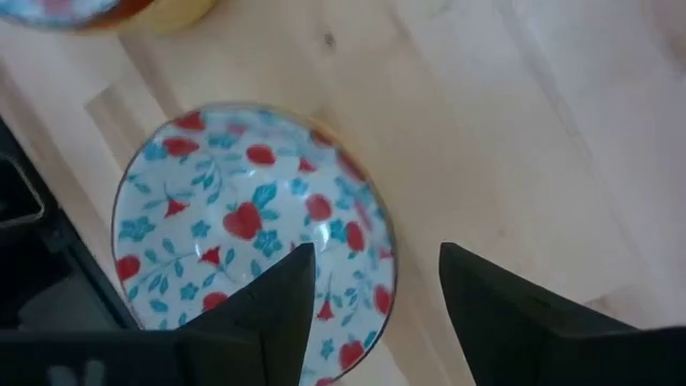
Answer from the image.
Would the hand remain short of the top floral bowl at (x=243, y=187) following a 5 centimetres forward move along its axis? yep
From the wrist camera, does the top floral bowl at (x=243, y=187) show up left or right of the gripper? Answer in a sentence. Pretty sure it's left.
